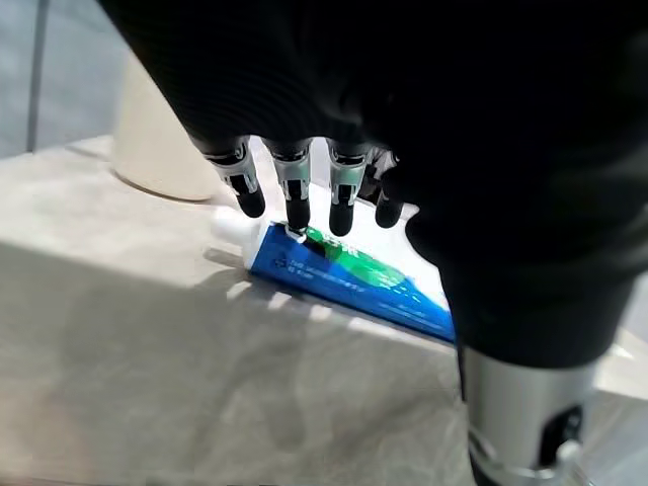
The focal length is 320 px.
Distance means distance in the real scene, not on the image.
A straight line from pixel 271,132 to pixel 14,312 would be 0.15 metres long.
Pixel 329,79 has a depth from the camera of 0.06 metres.
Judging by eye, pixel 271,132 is 0.09 metres from the camera.
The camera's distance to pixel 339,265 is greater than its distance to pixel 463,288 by 0.16 metres.
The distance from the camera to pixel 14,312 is 0.14 metres.
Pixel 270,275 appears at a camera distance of 0.22 metres.
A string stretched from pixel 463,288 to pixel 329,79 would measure 0.05 metres.
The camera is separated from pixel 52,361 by 0.15 metres.
